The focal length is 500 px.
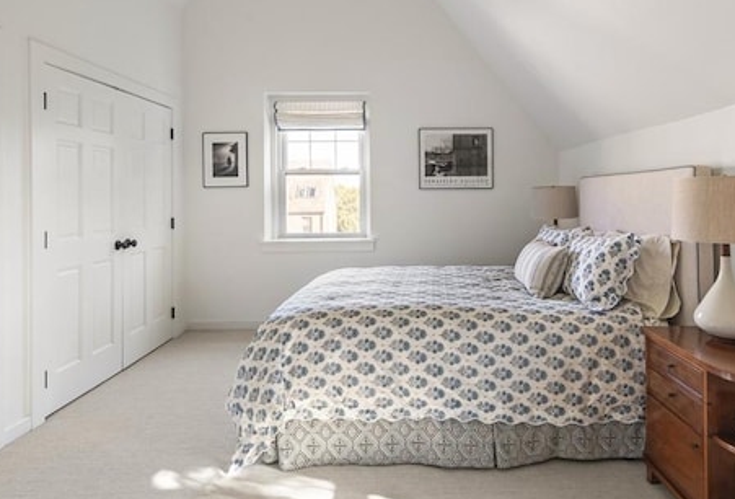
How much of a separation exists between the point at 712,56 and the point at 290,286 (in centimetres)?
364

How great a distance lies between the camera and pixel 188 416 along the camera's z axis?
9.52 feet

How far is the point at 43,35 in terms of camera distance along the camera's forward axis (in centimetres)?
288

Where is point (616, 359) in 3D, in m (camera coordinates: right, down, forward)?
(1.09, 0.48, 2.14)

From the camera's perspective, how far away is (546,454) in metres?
2.22

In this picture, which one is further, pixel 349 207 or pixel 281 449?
pixel 349 207

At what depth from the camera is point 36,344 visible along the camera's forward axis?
2.88 m

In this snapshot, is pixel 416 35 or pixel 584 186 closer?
pixel 584 186

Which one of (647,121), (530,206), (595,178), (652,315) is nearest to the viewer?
(652,315)

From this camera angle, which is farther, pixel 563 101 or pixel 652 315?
pixel 563 101

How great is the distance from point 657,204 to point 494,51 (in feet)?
6.69

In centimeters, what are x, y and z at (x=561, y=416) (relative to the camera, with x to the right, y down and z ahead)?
(85, 72, 215)

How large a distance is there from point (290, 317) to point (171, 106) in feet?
9.34

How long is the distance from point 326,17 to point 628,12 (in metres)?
2.98

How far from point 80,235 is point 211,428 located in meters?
1.49

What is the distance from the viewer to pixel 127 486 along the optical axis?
7.25ft

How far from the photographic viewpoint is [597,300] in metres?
2.30

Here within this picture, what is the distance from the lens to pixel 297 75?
456 centimetres

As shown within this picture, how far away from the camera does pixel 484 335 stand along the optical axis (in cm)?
222

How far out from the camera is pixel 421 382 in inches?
87.4

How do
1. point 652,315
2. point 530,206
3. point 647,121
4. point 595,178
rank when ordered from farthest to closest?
point 530,206
point 595,178
point 647,121
point 652,315

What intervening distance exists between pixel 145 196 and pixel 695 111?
12.2 feet

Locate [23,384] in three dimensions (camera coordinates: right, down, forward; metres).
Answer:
(-1.78, 0.70, 2.80)
